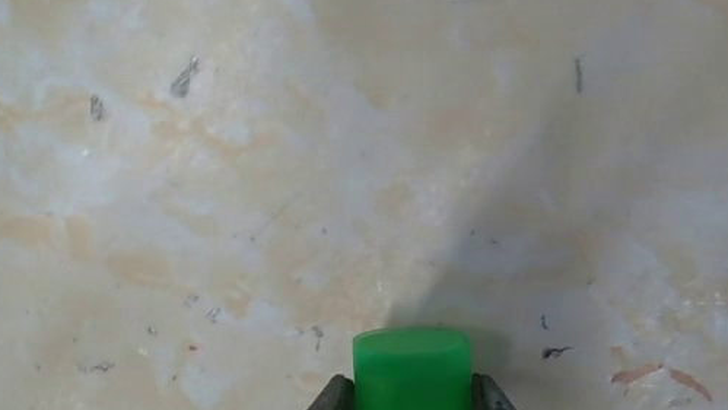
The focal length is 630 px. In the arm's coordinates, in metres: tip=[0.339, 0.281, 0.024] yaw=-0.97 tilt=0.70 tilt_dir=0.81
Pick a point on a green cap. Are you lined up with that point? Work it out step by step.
Green cap: at (410, 361)
Going straight down, the gripper lands at: (418, 387)
Error right in the image: about 0.001 m
Error up in the image: about 0.010 m
Image right, in the arm's axes = (cos(yaw), sin(yaw)) = (cos(-0.97), sin(-0.97)) = (0.565, -0.825)
Image up, in the arm's axes = (-sin(yaw), cos(yaw)) = (0.825, 0.565)
Move = error right * image right + error up * image up = 0.001 * (0.565, -0.825) + 0.010 * (0.825, 0.565) = (0.009, 0.005) m
New position = tip + move = (0.339, 0.281) + (0.009, 0.005) = (0.348, 0.286) m
Distance to move = sqrt(0.009^2 + 0.005^2) = 0.010 m
Lined up (within 0.02 m)? 0.010 < 0.02, so yes
